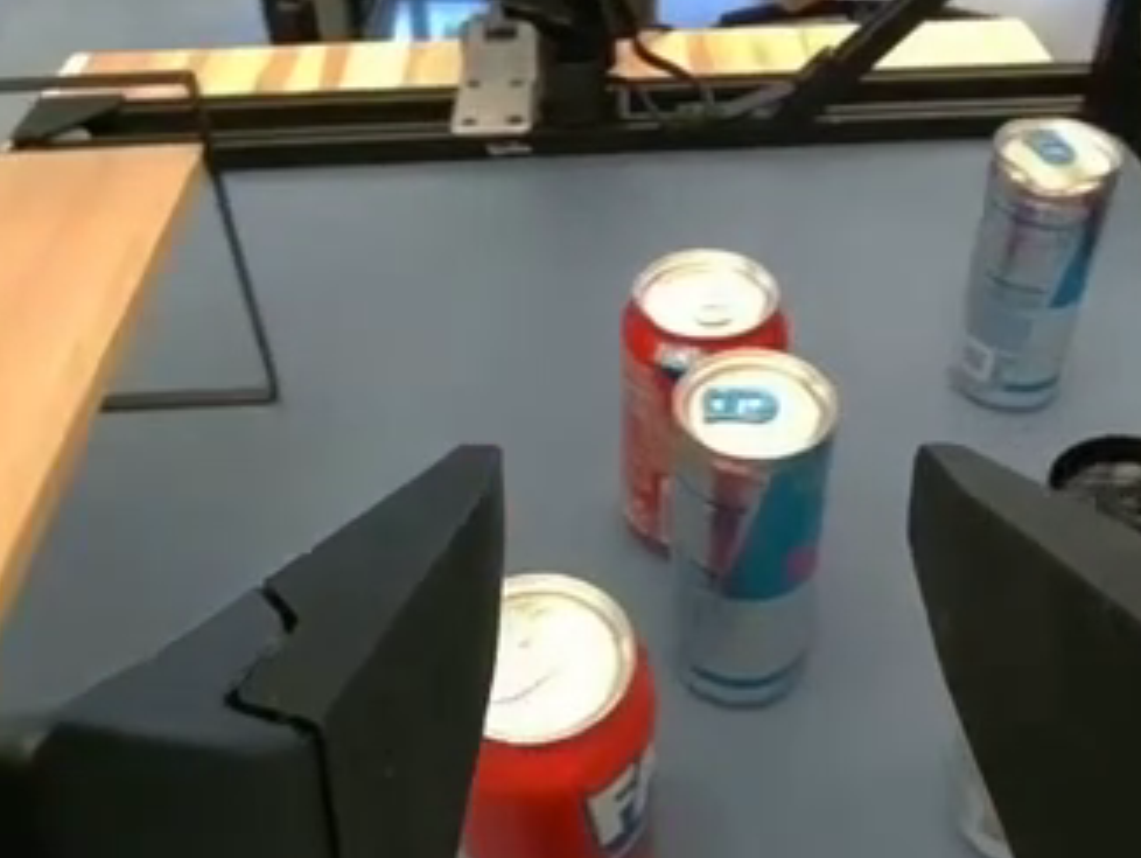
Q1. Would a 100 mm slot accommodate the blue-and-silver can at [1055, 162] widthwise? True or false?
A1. true

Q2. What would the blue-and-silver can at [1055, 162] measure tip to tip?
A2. around 143 mm

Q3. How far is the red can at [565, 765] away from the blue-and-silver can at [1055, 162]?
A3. around 344 mm

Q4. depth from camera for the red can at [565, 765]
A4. around 298 mm

